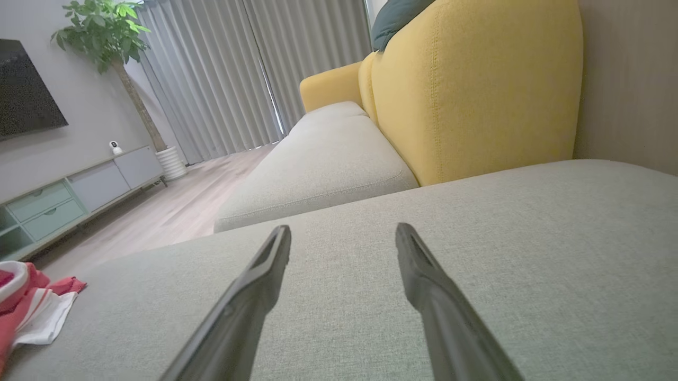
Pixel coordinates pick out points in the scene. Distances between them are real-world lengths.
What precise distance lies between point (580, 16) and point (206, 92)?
158.69 inches

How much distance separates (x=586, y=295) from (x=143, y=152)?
343.4 cm

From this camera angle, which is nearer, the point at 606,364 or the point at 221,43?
the point at 606,364

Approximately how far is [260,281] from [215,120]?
4.22 meters

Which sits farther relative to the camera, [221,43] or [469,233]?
[221,43]

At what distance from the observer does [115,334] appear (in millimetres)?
299

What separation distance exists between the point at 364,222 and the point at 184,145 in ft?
14.12

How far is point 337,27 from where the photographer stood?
3.19 m

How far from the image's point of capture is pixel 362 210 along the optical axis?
0.42 m

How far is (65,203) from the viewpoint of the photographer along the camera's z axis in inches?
74.04

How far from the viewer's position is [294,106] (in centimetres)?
360.6

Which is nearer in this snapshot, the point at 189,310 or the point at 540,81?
the point at 189,310

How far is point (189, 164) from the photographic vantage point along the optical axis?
394.0 centimetres

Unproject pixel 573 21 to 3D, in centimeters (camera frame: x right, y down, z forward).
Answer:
(40.5, -33.0, 42.4)

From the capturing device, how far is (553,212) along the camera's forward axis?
29.0cm

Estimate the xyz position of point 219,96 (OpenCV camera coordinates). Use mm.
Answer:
(-1647, -1587, 3551)

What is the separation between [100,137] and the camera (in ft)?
8.54
